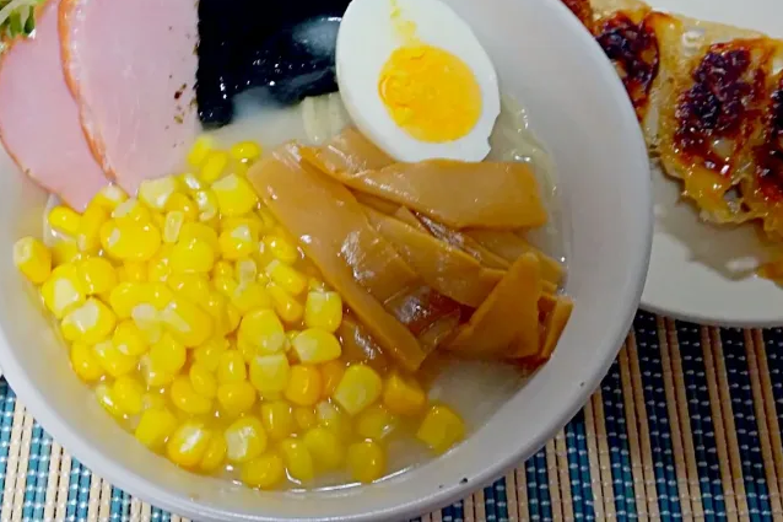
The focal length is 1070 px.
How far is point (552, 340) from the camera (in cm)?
25.7
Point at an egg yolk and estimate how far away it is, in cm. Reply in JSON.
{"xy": [430, 92], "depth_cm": 29.5}
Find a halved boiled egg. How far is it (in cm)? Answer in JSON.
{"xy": [415, 76], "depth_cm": 29.6}
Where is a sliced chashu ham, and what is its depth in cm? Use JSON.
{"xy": [136, 49], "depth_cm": 28.3}
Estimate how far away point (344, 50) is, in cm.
29.3
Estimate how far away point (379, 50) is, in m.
0.295
